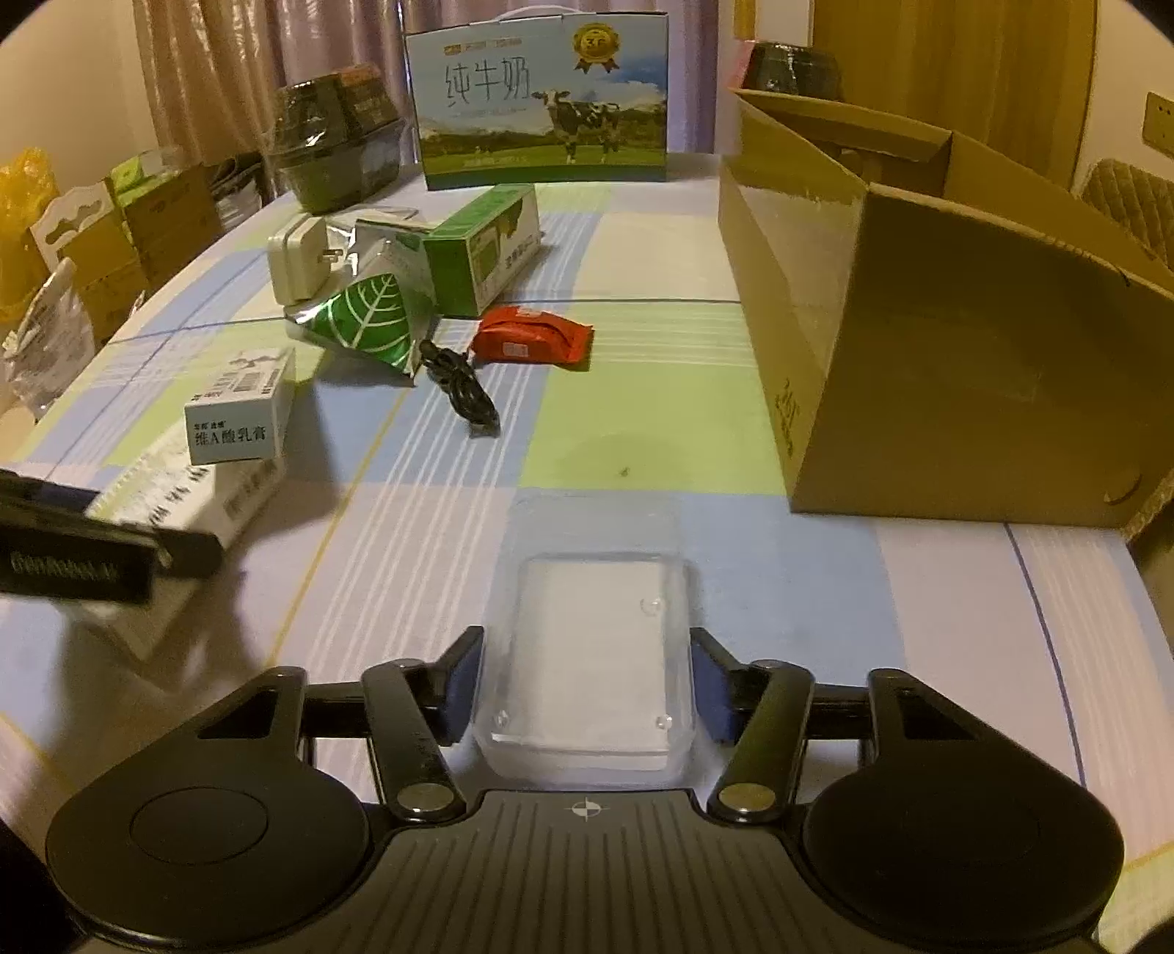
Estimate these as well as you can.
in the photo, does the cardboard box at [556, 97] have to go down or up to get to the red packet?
Down.
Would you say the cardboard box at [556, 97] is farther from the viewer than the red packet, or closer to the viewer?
Farther.
